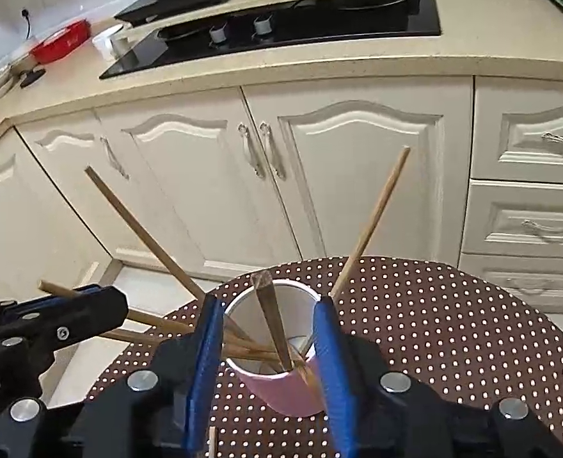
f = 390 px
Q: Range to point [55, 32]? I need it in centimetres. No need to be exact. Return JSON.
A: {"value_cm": 125}
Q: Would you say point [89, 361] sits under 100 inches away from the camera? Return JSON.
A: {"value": true}
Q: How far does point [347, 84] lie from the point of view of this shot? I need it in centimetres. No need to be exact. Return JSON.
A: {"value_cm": 60}
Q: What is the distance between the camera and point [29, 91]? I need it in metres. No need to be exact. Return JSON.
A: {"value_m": 1.03}
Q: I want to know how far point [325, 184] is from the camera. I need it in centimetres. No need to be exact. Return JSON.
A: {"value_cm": 80}
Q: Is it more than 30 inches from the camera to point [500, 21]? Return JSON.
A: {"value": false}
